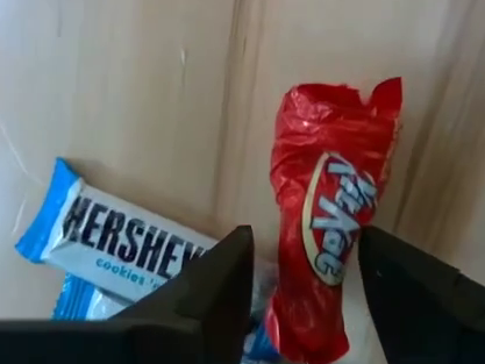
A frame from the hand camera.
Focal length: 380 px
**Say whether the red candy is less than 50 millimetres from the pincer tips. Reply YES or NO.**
YES.

